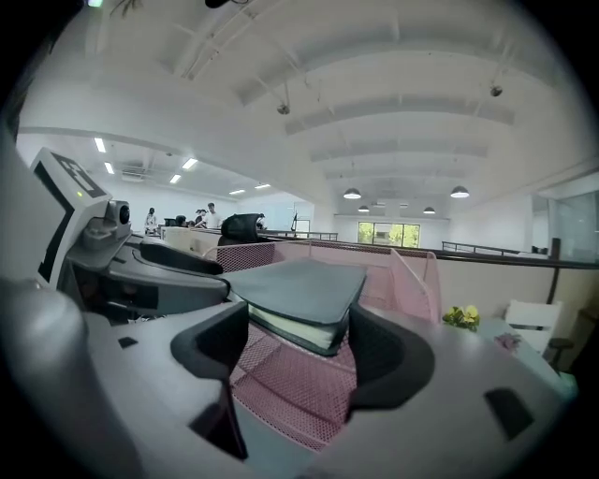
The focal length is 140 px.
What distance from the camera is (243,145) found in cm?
296.4

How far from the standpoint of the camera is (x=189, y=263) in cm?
14.2

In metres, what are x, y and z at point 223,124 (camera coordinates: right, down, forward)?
(-1.686, -2.457, 2.394)

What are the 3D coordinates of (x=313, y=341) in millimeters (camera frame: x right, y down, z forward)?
(8, 63, 73)

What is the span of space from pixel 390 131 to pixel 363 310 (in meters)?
4.163

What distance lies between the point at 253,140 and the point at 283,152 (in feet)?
3.125

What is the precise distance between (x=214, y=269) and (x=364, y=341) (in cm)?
16.7

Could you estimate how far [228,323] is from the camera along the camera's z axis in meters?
0.062

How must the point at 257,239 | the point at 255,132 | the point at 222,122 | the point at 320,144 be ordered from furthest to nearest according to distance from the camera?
the point at 320,144, the point at 255,132, the point at 222,122, the point at 257,239

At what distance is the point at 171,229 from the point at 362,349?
173.5 cm

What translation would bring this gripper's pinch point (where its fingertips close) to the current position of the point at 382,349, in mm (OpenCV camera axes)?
(44, -2, -59)

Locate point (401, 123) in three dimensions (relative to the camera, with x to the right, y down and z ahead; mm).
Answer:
(2286, -2525, 2238)

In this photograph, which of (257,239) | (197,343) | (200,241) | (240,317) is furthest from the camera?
(200,241)

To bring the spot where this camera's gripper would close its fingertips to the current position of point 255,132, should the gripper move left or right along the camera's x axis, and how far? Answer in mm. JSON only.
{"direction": "left", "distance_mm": 1069}

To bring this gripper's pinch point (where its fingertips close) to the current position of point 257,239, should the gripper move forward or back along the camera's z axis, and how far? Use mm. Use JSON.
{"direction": "forward", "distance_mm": 633}

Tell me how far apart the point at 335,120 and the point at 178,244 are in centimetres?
376.3

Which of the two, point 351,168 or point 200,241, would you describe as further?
point 351,168

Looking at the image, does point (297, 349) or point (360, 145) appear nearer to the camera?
point (297, 349)

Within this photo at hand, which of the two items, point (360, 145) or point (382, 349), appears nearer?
point (382, 349)

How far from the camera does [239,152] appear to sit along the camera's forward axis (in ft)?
9.871

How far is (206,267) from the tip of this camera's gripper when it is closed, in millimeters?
116

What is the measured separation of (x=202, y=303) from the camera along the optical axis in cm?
9.2

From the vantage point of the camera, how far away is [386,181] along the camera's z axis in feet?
14.293

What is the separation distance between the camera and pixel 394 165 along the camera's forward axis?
11.716 ft

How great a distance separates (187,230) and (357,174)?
4908 millimetres

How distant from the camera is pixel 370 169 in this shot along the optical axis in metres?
4.132

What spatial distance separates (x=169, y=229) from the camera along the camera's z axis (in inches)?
44.70
